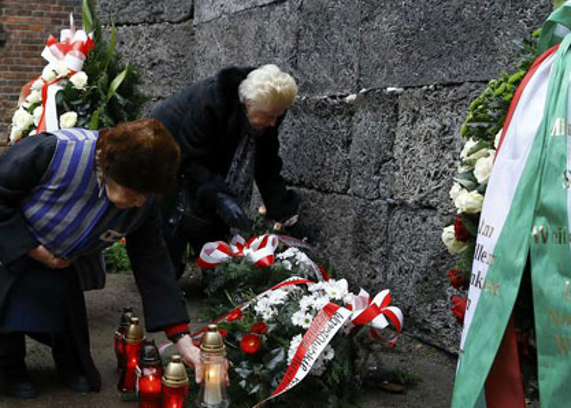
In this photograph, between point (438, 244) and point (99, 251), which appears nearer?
point (99, 251)

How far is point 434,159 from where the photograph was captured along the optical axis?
386 centimetres

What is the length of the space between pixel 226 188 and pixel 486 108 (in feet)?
6.75

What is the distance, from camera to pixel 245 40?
18.9 ft

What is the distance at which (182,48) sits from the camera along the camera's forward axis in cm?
657

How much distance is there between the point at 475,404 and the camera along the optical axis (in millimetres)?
2224

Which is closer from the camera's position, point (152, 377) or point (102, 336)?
point (152, 377)

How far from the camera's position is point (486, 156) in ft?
8.30

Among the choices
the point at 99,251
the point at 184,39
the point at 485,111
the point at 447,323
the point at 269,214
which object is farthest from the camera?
the point at 184,39

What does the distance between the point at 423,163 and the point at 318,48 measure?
1259 mm

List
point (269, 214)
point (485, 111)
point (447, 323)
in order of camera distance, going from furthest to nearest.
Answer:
point (269, 214) → point (447, 323) → point (485, 111)

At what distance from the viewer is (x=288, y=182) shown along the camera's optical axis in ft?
17.1

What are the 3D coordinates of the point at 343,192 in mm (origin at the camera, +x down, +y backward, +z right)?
(-66, -4605, 329)

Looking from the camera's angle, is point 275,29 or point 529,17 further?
point 275,29

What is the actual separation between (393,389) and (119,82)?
220 cm

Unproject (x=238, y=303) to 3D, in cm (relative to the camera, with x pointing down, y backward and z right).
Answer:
(51, -410, -24)

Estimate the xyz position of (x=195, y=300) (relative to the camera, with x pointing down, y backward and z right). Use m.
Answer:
(0.57, -4.69, -0.54)

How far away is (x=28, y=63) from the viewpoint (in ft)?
33.6

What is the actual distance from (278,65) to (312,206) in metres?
1.03

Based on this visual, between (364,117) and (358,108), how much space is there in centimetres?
9

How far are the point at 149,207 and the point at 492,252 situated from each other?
126 cm

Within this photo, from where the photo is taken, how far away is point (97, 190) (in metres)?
2.82

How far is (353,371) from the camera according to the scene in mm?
3251
